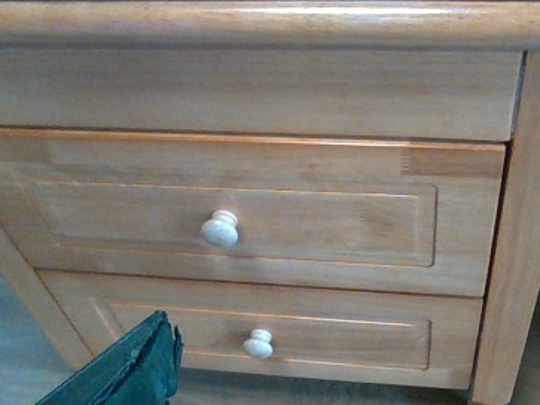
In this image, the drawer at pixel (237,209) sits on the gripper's left.
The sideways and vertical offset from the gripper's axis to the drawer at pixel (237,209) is 4 inches to the left and 6 inches down.
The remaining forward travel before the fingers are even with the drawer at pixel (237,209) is 11 inches.
